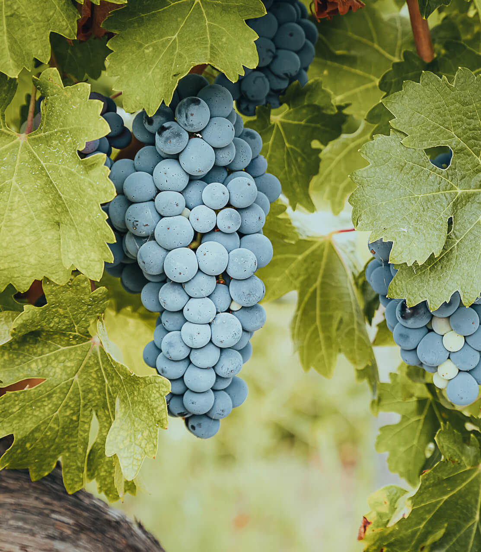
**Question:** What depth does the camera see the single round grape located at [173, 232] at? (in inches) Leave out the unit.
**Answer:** 12.1

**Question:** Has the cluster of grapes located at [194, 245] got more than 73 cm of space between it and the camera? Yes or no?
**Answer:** no

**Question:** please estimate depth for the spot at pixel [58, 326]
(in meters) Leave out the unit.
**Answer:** 0.323

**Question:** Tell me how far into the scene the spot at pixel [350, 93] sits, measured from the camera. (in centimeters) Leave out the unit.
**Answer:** 43.4

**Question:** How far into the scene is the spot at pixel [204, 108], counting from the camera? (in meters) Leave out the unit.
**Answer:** 0.308

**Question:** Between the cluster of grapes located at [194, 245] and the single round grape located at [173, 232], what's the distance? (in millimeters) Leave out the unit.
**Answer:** 13

